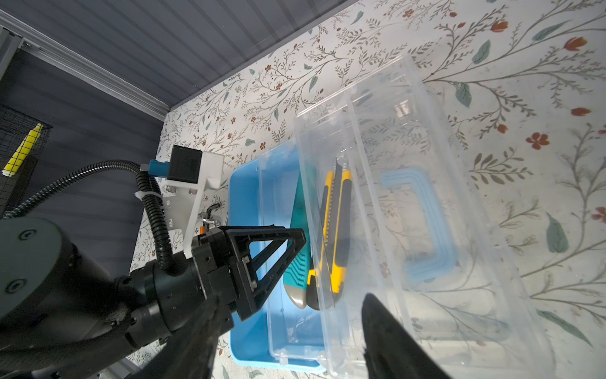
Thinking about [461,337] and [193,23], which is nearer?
[461,337]

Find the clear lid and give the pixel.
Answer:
[442, 197]

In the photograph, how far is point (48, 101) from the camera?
582 millimetres

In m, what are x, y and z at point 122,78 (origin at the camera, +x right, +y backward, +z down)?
(-0.562, -0.706, -0.330)

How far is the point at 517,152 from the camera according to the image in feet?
0.754

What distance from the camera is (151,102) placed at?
789mm

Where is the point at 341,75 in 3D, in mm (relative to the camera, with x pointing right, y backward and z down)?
(90, -389, -188)

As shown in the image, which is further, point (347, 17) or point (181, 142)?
point (181, 142)

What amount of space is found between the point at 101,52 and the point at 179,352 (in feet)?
2.805

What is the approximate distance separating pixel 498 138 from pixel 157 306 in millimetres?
373

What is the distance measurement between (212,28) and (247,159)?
0.329 metres

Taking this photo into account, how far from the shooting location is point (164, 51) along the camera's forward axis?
1.957 feet

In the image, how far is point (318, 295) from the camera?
216mm

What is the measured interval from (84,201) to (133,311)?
26.36 inches

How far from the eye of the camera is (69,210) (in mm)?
589

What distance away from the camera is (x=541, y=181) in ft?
0.703

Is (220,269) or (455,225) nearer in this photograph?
(220,269)

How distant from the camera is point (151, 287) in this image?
0.166 metres
